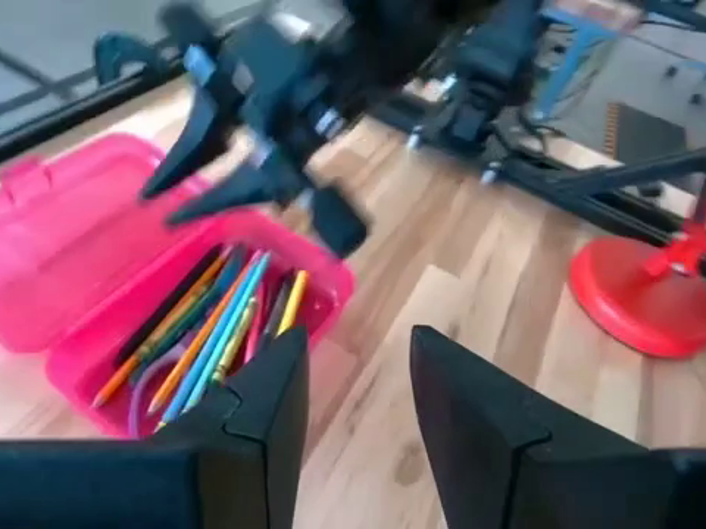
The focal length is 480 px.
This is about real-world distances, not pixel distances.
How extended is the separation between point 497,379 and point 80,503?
2.48 inches

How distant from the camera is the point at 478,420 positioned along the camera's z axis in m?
0.074

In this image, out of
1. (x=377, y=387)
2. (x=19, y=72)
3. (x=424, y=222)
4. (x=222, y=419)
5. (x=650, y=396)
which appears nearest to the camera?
(x=222, y=419)

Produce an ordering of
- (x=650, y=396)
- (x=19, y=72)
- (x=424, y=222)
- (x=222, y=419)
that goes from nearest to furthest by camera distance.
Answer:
(x=222, y=419) < (x=650, y=396) < (x=424, y=222) < (x=19, y=72)

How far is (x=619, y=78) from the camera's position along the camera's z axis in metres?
3.202

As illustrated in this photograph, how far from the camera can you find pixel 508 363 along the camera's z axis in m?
0.434

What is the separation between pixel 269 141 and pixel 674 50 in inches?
178.05

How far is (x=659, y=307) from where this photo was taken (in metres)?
0.494

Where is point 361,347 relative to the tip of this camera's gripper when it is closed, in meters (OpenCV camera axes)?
(0.003, 0.051, 0.298)

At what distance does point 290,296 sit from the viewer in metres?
0.410

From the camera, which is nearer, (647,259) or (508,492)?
(508,492)

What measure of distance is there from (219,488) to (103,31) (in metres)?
2.940

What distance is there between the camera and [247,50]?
252mm

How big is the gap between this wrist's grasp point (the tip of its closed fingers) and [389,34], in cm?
22.5

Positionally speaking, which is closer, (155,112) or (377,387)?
(377,387)

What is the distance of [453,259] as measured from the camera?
0.508 m

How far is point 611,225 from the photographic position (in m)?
0.601

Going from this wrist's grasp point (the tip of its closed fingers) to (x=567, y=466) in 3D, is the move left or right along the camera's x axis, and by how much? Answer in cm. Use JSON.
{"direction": "right", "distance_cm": 2.1}

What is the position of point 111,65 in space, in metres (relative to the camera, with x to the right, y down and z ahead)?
(-0.310, -0.256, 0.590)

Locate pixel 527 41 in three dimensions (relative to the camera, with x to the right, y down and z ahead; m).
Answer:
(0.184, -0.236, 0.516)

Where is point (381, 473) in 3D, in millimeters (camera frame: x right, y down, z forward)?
(20, 150, 341)

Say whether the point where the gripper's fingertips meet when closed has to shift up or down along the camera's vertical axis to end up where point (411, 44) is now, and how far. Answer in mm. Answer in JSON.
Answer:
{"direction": "up", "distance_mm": 151}

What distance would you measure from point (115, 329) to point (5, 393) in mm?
83

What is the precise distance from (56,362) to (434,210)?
404mm

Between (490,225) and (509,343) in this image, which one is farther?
(490,225)

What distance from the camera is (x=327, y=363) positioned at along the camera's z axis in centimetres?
39.0

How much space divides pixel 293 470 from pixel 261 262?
1.119ft
